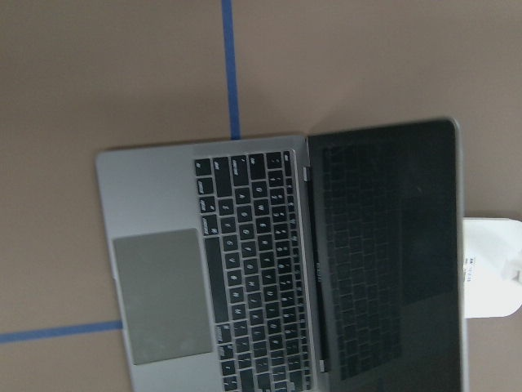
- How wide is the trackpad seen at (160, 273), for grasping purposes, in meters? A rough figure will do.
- About 0.08 meters.
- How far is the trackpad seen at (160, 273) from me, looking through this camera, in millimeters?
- About 394 millimeters.
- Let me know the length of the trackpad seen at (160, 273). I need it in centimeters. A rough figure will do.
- About 14 centimeters.
